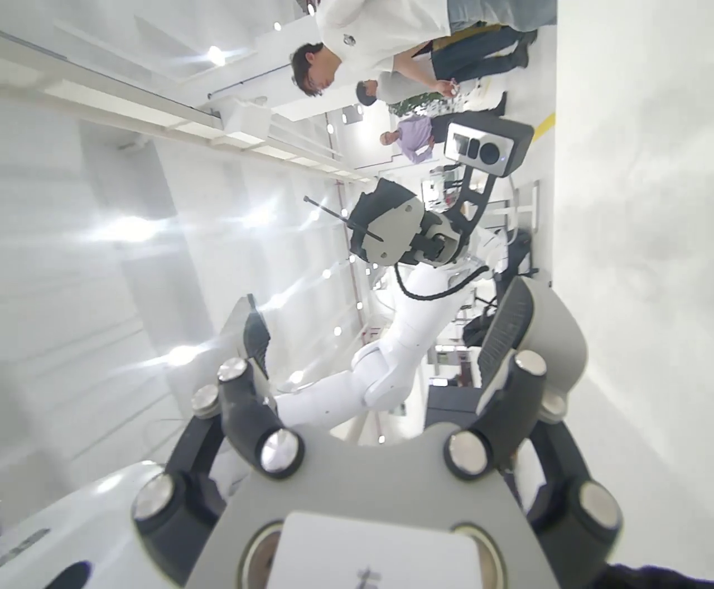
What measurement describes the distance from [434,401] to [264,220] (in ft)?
16.390

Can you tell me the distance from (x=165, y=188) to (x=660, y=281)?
211.85 inches

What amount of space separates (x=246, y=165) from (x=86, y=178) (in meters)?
2.231

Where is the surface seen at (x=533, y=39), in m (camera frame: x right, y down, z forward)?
(1.448, -2.205, 2.319)

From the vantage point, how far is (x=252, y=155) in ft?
16.490

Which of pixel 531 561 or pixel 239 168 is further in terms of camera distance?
pixel 239 168

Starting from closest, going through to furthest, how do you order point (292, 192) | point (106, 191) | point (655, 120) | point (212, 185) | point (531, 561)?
point (531, 561) < point (655, 120) < point (106, 191) < point (212, 185) < point (292, 192)

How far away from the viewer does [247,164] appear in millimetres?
4939

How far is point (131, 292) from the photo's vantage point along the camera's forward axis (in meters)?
3.634

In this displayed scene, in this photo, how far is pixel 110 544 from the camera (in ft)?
0.698

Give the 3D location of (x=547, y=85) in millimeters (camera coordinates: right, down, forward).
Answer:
(1445, -1628, 2126)

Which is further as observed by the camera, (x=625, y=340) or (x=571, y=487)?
(x=625, y=340)

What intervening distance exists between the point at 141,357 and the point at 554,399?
531.3cm

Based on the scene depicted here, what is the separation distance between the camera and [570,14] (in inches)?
13.00

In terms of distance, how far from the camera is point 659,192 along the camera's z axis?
211 mm

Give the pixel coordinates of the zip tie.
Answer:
[329,211]

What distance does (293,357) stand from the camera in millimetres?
5339

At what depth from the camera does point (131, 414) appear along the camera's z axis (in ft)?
11.887
